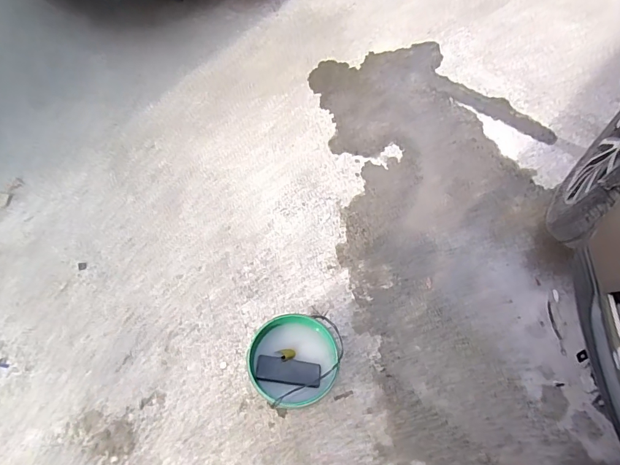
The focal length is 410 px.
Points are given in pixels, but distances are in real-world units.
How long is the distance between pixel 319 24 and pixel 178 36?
0.617 m

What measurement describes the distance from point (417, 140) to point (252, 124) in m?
0.628

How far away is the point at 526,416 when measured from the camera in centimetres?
111.8

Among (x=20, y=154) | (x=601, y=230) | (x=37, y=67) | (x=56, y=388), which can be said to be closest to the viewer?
(x=601, y=230)

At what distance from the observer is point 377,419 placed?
112.1 centimetres

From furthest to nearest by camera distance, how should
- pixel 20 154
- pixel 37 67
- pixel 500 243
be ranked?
pixel 37 67
pixel 20 154
pixel 500 243

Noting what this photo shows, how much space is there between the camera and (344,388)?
3.814 feet

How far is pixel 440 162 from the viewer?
149.2 centimetres

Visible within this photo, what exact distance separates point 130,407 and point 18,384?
33.6cm

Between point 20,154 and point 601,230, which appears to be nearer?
point 601,230

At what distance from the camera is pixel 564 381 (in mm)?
1152

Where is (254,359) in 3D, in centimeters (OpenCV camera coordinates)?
(-14.0, 32.2, 103.1)

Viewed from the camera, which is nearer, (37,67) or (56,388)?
(56,388)

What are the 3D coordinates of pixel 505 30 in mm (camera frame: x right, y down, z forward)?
(825, -856, 1746)

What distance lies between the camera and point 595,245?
0.893 m

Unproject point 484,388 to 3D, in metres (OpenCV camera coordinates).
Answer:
(0.491, 0.437, 1.158)

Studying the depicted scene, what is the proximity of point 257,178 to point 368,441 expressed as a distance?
0.916 metres

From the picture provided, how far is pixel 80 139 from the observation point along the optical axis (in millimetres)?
1550

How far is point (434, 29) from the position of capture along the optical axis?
1.766 meters

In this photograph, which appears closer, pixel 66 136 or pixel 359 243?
pixel 359 243

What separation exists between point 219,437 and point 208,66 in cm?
139.0

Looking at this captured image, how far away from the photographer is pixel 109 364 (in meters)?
1.197

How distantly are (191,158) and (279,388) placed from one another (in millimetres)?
905
